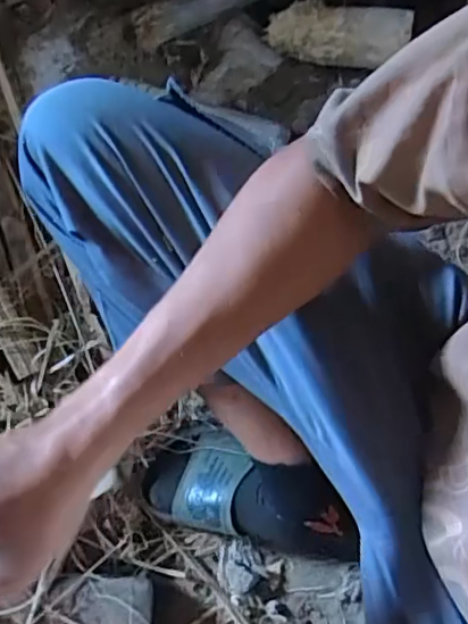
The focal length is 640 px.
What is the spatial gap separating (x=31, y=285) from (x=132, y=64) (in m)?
0.37

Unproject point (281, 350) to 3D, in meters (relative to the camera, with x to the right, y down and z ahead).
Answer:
(0.036, 0.029, 0.485)

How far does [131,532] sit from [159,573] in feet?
0.19

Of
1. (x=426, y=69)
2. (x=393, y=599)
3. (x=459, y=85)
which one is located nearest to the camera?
(x=459, y=85)

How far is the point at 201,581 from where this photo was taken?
757 mm

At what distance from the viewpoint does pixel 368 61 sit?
0.87 metres

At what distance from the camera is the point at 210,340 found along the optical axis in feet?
1.30

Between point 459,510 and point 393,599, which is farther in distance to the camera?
point 393,599

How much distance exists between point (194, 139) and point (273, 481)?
13.92 inches

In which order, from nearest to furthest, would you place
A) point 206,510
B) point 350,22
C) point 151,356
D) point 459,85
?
point 459,85, point 151,356, point 206,510, point 350,22

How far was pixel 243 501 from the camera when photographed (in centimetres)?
70.7

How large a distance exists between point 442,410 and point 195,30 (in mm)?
676

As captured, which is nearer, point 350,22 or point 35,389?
point 35,389

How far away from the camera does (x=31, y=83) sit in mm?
912

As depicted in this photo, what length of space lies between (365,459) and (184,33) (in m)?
0.68

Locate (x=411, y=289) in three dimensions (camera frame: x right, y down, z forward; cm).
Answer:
(16.3, -2.1, 58.8)

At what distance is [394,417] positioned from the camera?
1.595 ft

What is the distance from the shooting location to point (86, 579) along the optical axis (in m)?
0.72

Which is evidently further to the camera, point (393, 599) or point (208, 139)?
point (208, 139)

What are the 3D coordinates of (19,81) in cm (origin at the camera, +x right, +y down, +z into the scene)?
(-31.2, -33.6, 91.6)

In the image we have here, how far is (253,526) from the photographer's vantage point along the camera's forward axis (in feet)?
2.29

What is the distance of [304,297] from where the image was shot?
1.410 ft

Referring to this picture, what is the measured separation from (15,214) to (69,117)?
0.39 metres
